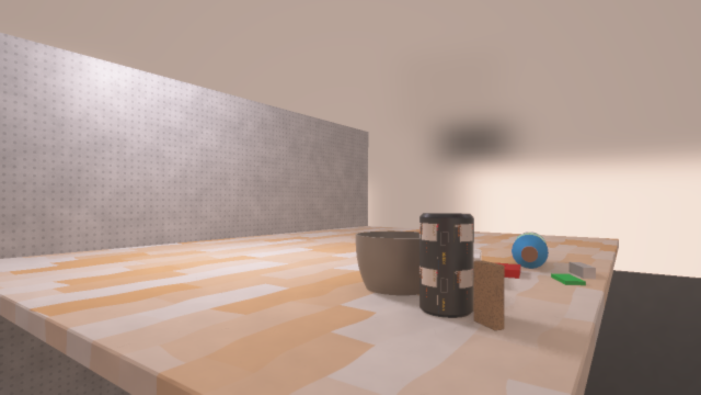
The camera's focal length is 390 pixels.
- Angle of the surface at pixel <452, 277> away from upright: 0°
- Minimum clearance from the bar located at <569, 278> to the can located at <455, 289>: 25.0 centimetres
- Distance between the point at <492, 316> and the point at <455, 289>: 5.2 centimetres
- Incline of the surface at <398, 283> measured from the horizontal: 70°
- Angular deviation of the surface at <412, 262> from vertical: 8°
